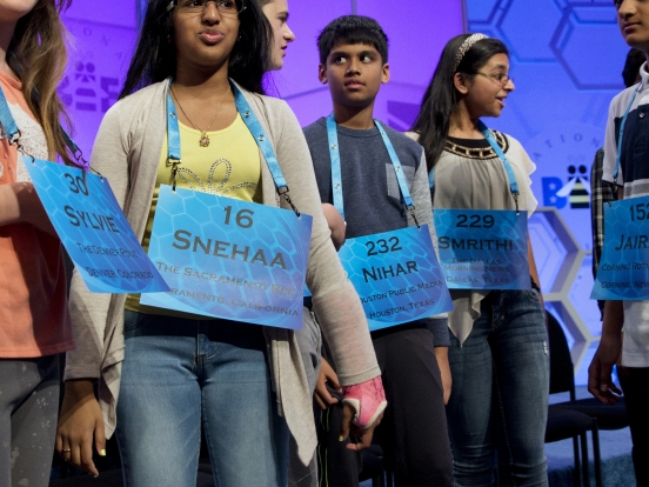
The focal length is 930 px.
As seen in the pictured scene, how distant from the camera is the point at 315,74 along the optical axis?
219 inches

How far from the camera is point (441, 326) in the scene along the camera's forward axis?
248 cm

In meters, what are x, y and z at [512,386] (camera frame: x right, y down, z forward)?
(0.50, 0.39, 2.59)

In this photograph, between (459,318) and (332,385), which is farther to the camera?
(459,318)

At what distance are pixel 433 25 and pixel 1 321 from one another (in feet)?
16.9

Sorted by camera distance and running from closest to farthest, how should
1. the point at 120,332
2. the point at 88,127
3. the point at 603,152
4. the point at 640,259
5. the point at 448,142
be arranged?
the point at 120,332 → the point at 640,259 → the point at 603,152 → the point at 448,142 → the point at 88,127

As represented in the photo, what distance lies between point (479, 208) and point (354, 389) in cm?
118

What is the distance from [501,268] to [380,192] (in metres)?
0.40

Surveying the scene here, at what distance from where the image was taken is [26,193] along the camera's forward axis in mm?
1177

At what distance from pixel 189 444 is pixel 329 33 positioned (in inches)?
57.7

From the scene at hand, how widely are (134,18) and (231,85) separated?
4.07 meters

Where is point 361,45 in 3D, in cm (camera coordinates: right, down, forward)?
(10, -54, 254)

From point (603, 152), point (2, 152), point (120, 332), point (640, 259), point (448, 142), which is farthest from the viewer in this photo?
point (448, 142)

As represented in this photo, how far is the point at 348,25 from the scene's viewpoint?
8.51 ft

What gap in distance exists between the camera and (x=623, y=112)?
6.86ft

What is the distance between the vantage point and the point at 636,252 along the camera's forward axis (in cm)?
190

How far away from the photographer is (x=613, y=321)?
2.10 meters

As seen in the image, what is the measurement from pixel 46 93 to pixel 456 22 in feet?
16.5

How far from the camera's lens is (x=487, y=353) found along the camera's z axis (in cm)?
262

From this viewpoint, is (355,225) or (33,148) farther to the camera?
(355,225)

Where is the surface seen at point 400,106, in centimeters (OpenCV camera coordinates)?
(46, -84, 574)

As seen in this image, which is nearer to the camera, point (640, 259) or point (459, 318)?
point (640, 259)

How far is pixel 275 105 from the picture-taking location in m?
1.71
